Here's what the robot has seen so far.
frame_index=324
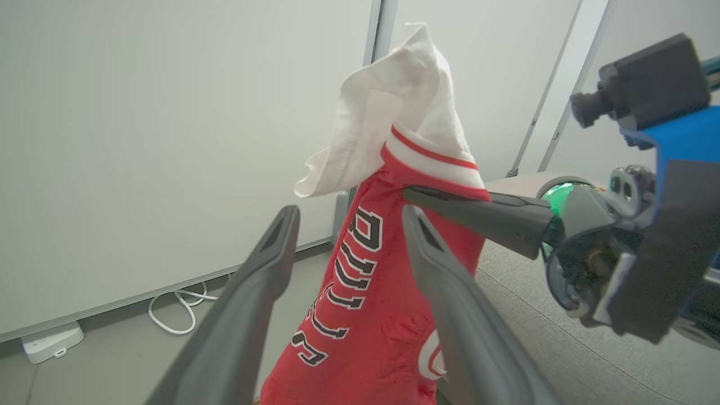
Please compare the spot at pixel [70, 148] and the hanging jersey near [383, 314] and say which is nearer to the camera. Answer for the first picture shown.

hanging jersey near [383, 314]

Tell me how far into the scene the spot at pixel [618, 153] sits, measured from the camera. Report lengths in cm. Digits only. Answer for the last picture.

113.1

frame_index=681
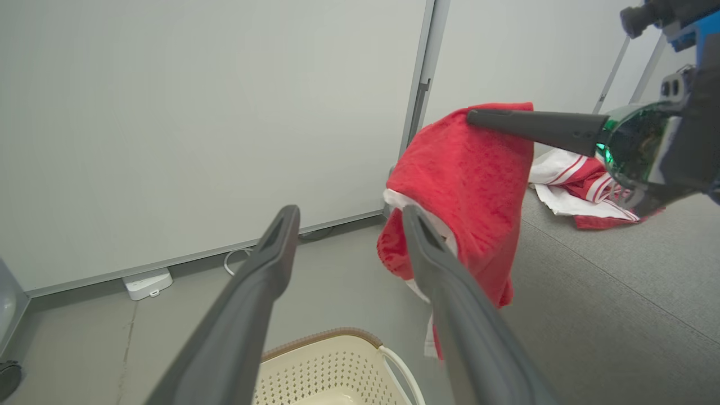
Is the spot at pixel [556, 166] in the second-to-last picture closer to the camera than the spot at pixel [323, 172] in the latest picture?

no

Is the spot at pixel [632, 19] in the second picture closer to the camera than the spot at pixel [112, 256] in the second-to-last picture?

yes

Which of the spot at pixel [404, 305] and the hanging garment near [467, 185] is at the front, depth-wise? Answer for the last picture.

hanging garment near [467, 185]

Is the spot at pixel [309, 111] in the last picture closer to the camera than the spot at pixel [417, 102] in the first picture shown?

no

